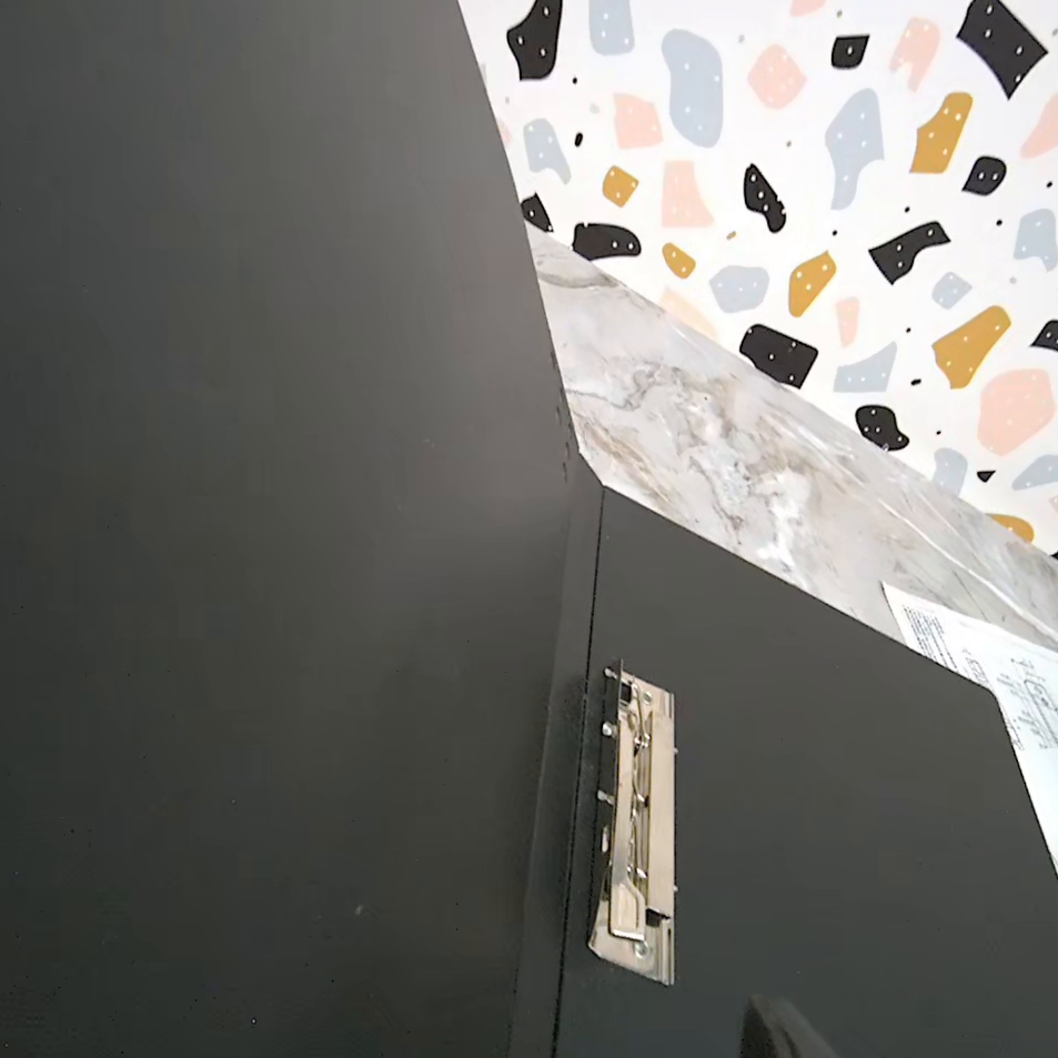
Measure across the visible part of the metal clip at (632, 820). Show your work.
Physical span ≈ 9.0 cm
Edges: (632, 675), (632, 970)
Apparent span = 970 − 675 = 295 px
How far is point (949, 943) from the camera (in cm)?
26.6
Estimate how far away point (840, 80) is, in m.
0.44
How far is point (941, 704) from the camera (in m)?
0.36
